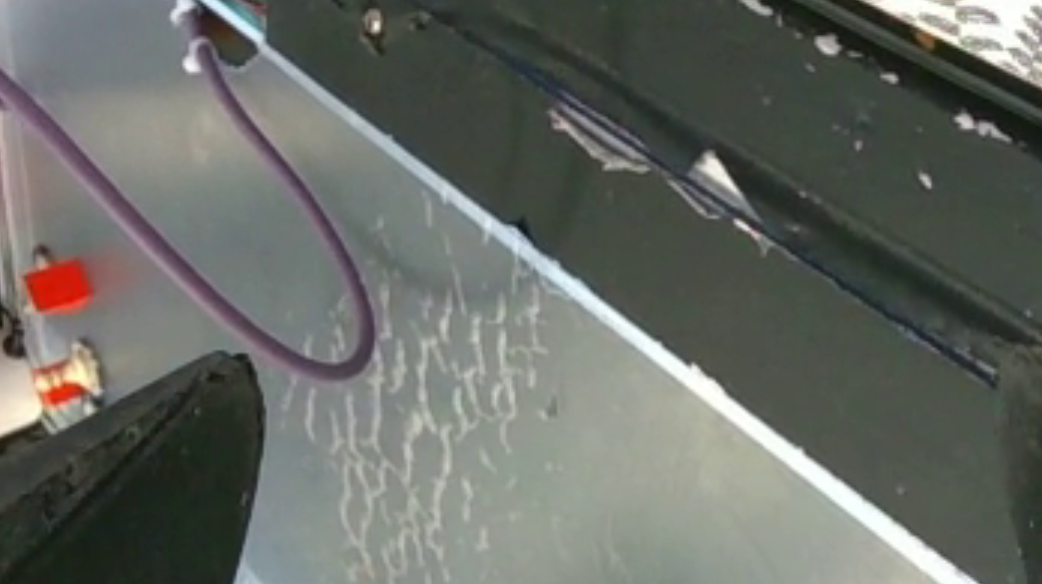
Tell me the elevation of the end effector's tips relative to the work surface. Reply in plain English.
The tips are 17 centimetres up.
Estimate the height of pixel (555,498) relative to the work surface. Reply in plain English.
It's 0 centimetres up.
